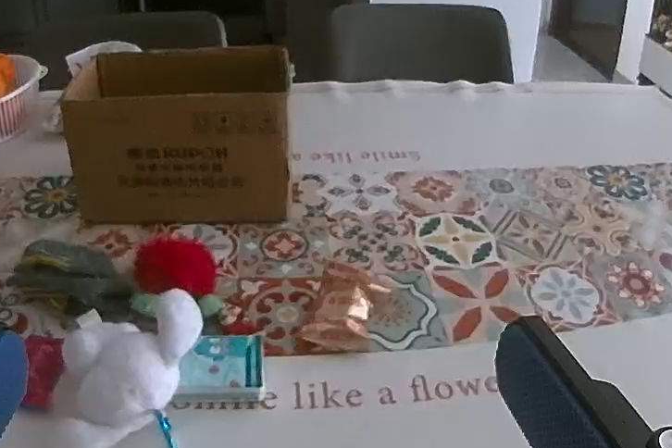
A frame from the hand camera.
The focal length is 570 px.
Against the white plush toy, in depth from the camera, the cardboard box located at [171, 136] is farther.
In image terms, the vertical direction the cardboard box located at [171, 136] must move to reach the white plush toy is down.
